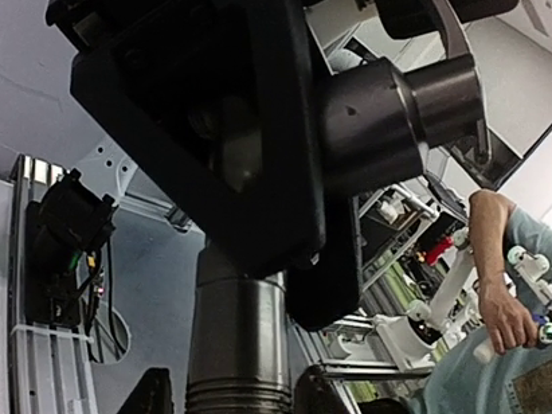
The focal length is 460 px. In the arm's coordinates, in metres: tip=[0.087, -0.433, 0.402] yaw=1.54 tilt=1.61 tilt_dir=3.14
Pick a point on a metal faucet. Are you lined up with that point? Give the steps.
Metal faucet: at (383, 112)
Going straight down, the gripper lands at: (239, 382)
Offset right in the picture: about -0.010 m, after correcting for the viewing angle (in raw pixels, the point is right of the landing spot)
Offset up in the picture: about 0.018 m
Picture right, in the arm's axes = (cos(yaw), sin(yaw)) = (cos(1.54), sin(1.54)) = (0.031, 1.000)
Picture up, in the arm's axes = (-sin(yaw), cos(yaw)) = (-1.000, 0.031)
Move = offset right * picture right + offset up * picture up = -0.010 * (0.031, 1.000) + 0.018 * (-1.000, 0.031) = (-0.018, -0.009) m
Target = tip + move = (0.087, -0.433) + (-0.018, -0.009) = (0.069, -0.442) m
Length of the move = sqrt((-0.018)^2 + (-0.009)^2) = 0.02012 m
Lined up (within 0.02 m)? 0.02012 >= 0.02, so no
